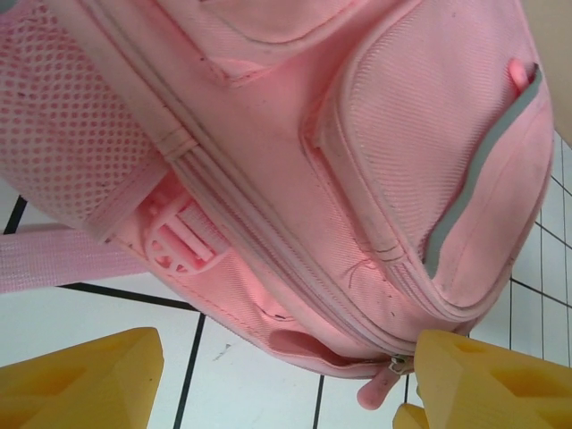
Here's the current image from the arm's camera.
Tell me how far into the scene the pink webbing strap sits, measured from the camera. Reply in plain English. From where the picture was taken, the pink webbing strap is about 16 centimeters away.
Left of the end effector or right of it, where's the pink webbing strap? Reply in plain English. In the photo, the pink webbing strap is found to the left of the gripper.
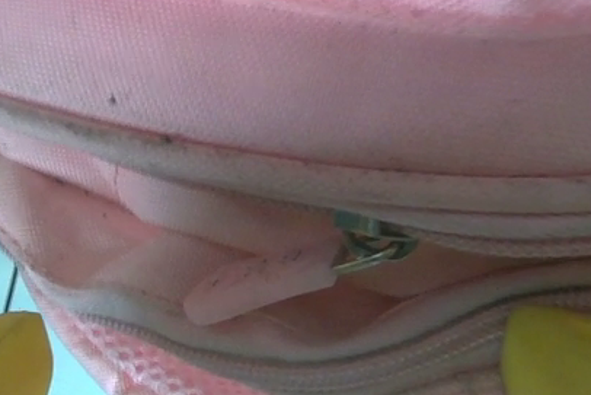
Tell me how far into the scene the bag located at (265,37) sits, measured from the camera. Reply in plain English. From where the picture was taken, the bag is about 8 centimeters away.
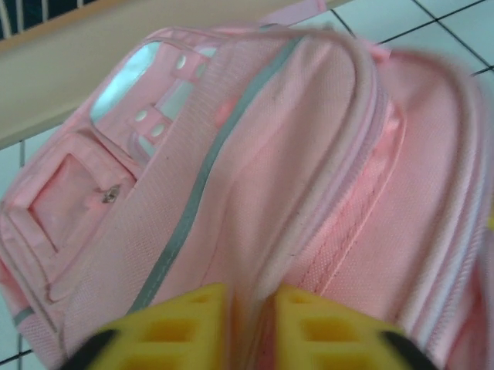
Tell me how far into the scene the bag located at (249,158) sits, measured from the camera. Reply in plain English. From where the picture was taken, the bag is about 13 centimeters away.
